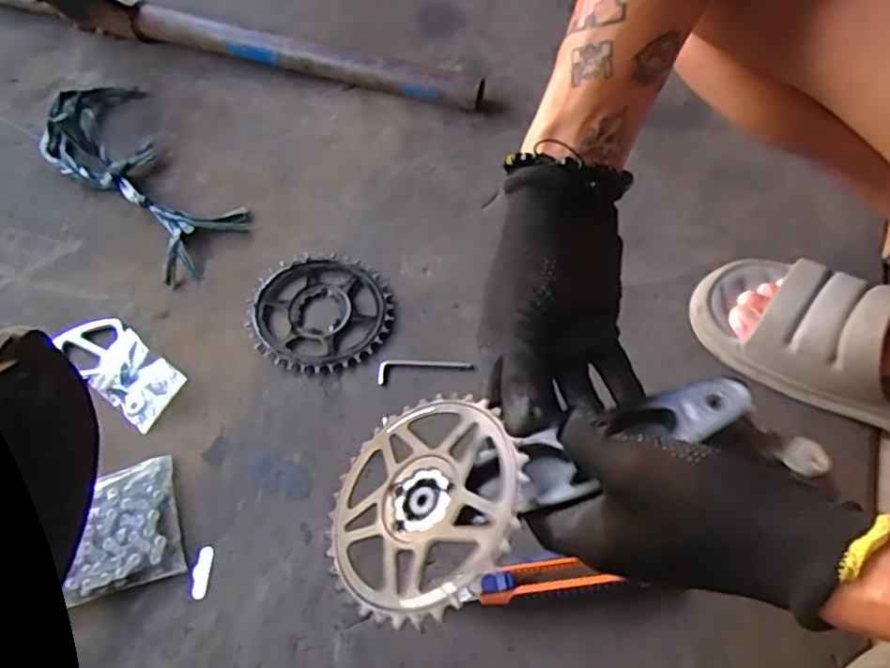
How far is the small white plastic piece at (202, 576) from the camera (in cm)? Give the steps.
Endpoints: (205, 546), (196, 600)
Real size: about 4.3 cm
Size in pixels = sqrt((205 - 196)^2 + (600 - 546)^2) = 55 px
Focal length: about 660 px
Distance = focal length * real size / size in pixels = 660 * 4.3 / 55 = 51.6 cm
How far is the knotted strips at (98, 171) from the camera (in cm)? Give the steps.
Endpoints: (47, 113), (199, 273)
Real size: about 23.0 cm
Size in pixels = sqrt((199 - 47)^2 + (273 - 113)^2) = 221 px
Distance = focal length * real size / size in pixels = 660 * 23.0 / 221 = 68.7 cm
